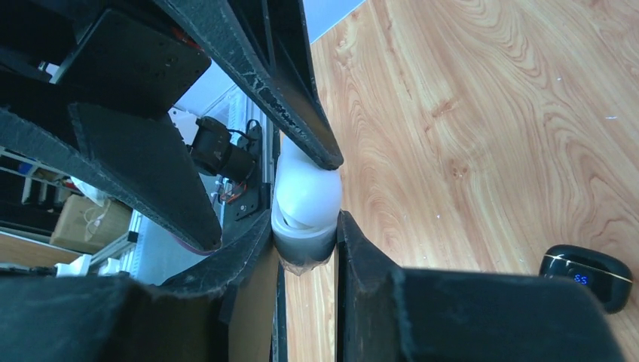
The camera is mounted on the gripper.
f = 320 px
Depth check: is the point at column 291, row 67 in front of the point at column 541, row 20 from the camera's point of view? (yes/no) yes
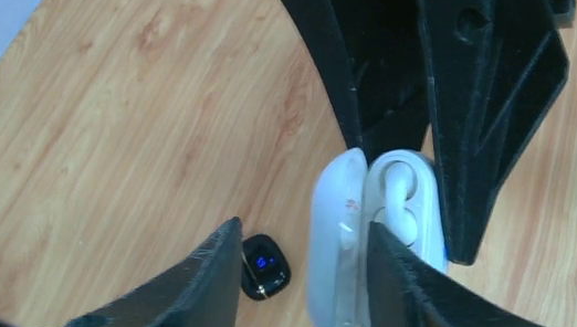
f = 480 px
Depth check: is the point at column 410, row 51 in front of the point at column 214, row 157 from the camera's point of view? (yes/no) yes
